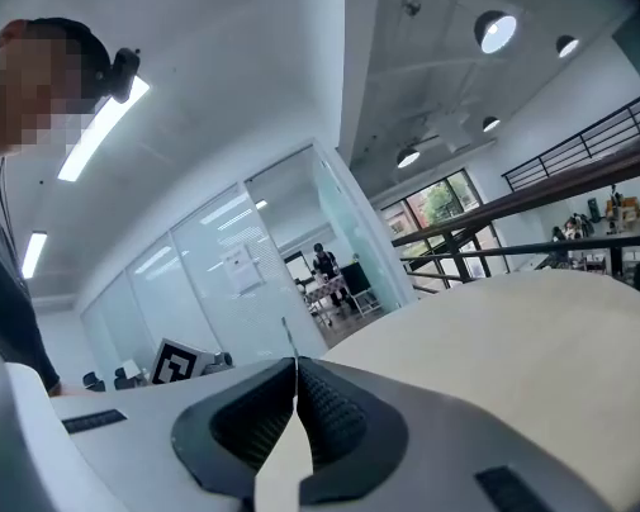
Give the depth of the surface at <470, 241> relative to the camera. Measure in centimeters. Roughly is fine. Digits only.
553
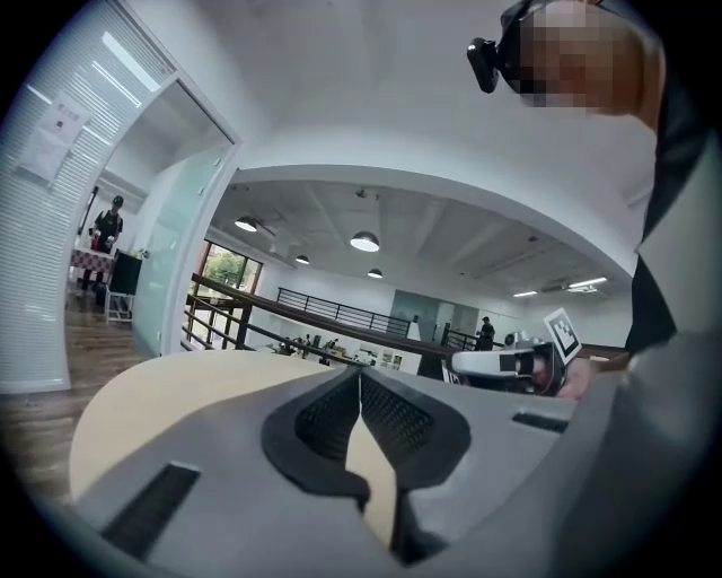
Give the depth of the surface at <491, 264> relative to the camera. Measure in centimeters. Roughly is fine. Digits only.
527
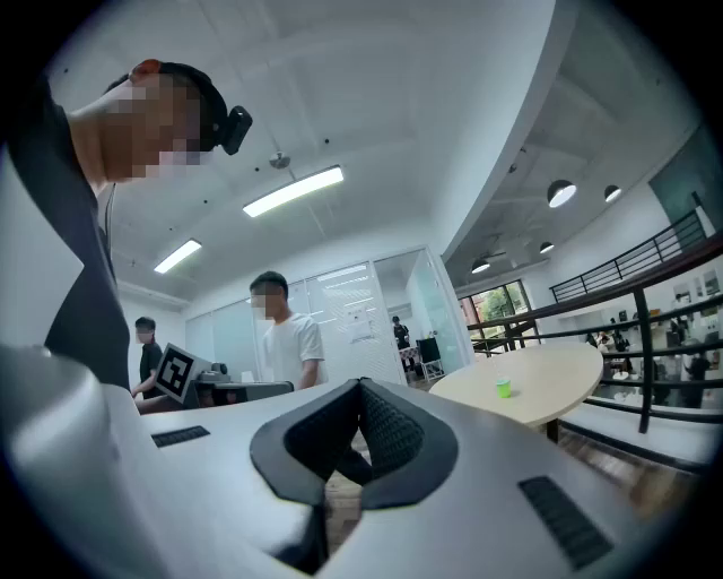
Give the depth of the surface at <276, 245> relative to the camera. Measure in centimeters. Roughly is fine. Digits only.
291
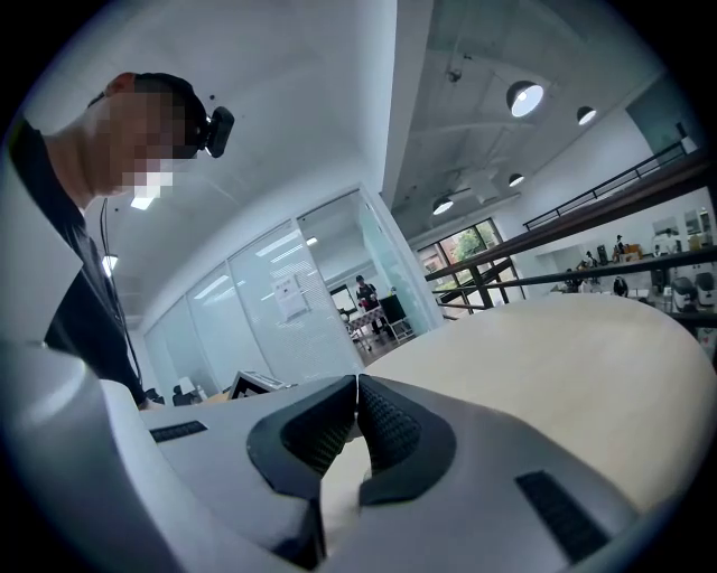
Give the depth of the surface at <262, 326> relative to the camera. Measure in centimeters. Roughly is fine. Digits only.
190
